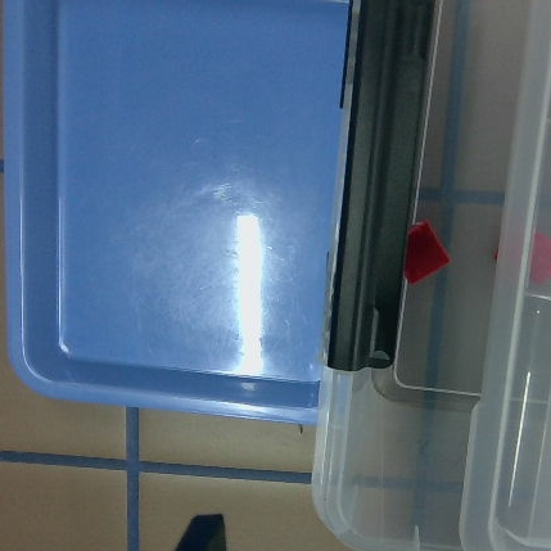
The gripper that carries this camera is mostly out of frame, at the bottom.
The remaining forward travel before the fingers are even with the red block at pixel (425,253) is 9.5 inches.
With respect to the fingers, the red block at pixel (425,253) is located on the right.
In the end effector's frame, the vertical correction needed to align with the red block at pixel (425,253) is 2.7 inches up.
